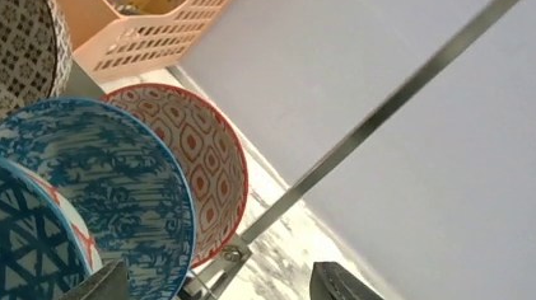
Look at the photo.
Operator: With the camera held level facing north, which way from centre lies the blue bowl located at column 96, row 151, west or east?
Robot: west
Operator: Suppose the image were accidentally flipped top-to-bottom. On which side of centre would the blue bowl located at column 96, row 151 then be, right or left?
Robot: left
